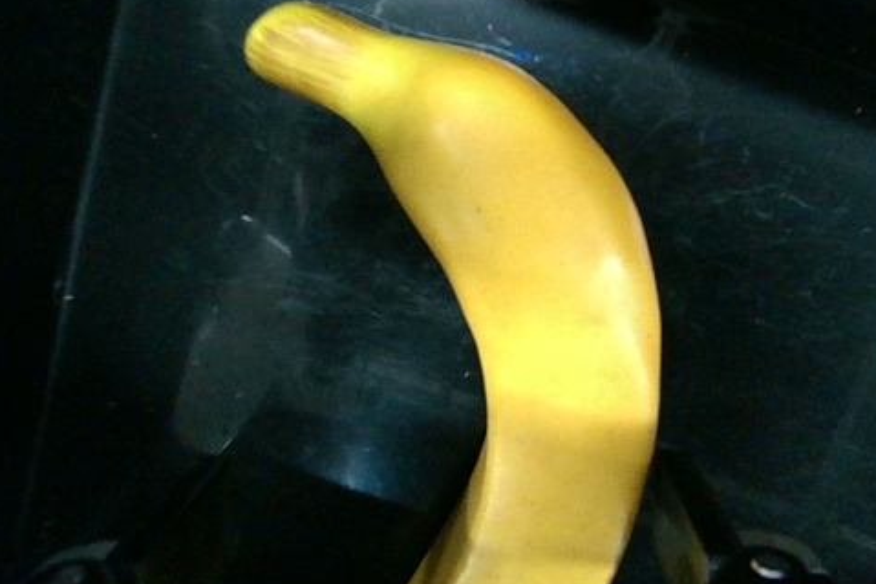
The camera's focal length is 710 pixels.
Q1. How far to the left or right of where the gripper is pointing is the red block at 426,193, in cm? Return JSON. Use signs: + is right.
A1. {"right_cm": null}

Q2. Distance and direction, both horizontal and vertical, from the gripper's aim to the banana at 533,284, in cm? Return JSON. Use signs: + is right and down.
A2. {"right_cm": 1.8, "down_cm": -5.1}

